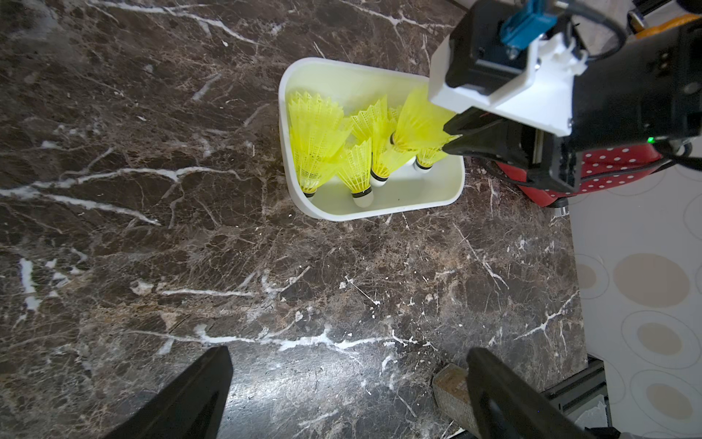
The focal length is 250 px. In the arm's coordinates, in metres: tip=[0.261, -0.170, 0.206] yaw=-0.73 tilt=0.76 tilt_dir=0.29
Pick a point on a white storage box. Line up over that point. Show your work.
White storage box: at (354, 84)
Going straight down, the gripper lands at: (267, 296)
Error right in the picture: about 0.084 m
Error up in the picture: about 0.233 m
Picture right, in the arm's axes = (cos(yaw), sin(yaw)) = (cos(-0.73), sin(-0.73)) = (0.745, -0.667)
Picture up, in the arm's axes = (-sin(yaw), cos(yaw)) = (0.667, 0.745)
Move = error right * picture right + error up * picture up = 0.084 * (0.745, -0.667) + 0.233 * (0.667, 0.745) = (0.218, 0.118) m
Goal = tip + move = (0.261, -0.170) + (0.218, 0.118) = (0.479, -0.052) m
Length of the move = sqrt(0.218^2 + 0.118^2) = 0.248 m
Lined up to begin with (within 0.02 m)? 0.248 >= 0.02, so no
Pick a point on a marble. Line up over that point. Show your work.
Marble: at (164, 255)
Going straight down, the gripper lands at: (267, 296)
Error right in the picture: about -0.096 m
Error up in the picture: about 0.041 m
Picture right, in the arm's axes = (cos(yaw), sin(yaw)) = (cos(-0.73), sin(-0.73)) = (0.745, -0.667)
Picture up, in the arm's axes = (-sin(yaw), cos(yaw)) = (0.667, 0.745)
Move = error right * picture right + error up * picture up = -0.096 * (0.745, -0.667) + 0.041 * (0.667, 0.745) = (-0.044, 0.095) m
Goal = tip + move = (0.261, -0.170) + (-0.044, 0.095) = (0.217, -0.075) m
Length of the move = sqrt((-0.044)^2 + 0.095^2) = 0.105 m
Lined up to begin with (within 0.02 m)? 0.105 >= 0.02, so no
